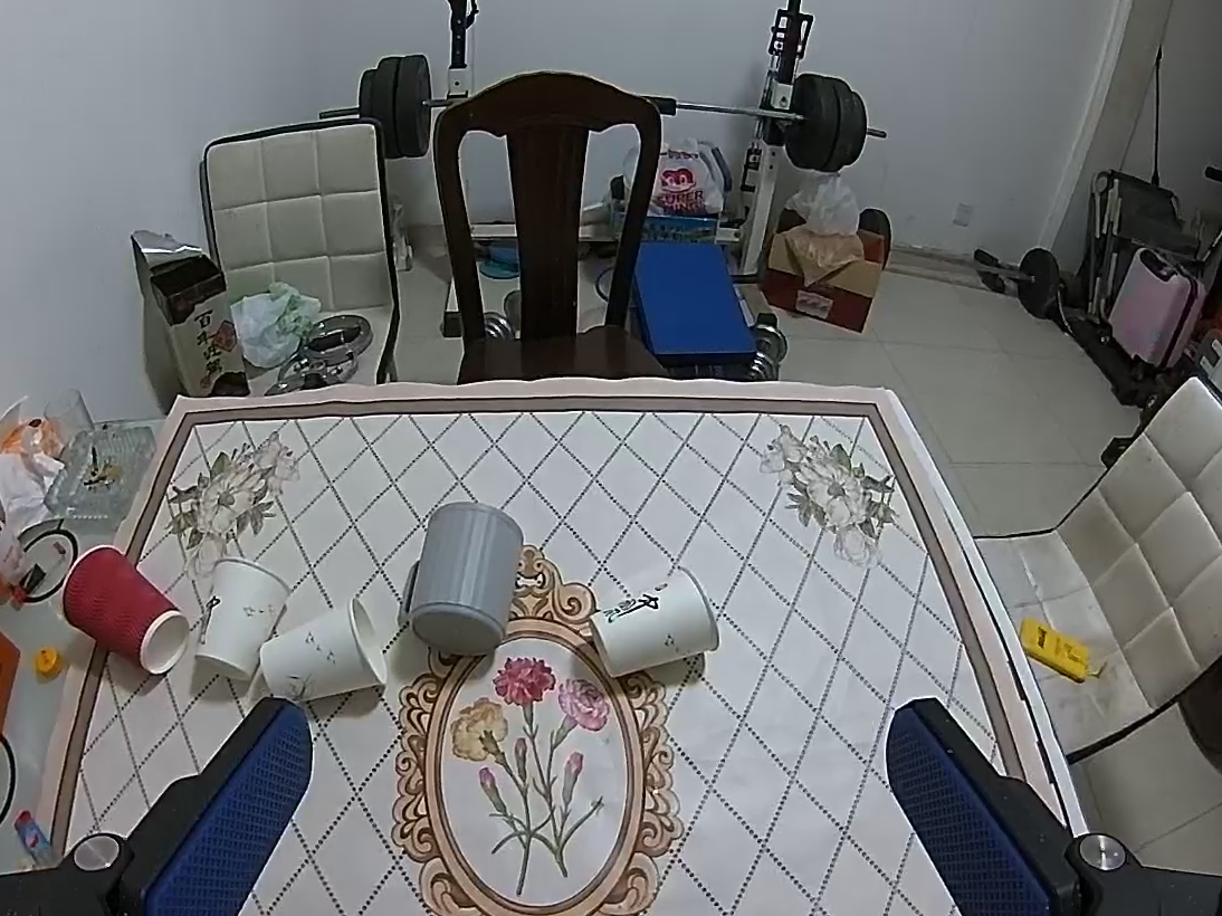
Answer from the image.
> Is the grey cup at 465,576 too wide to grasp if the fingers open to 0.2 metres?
no
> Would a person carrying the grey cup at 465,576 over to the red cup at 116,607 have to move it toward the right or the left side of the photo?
left
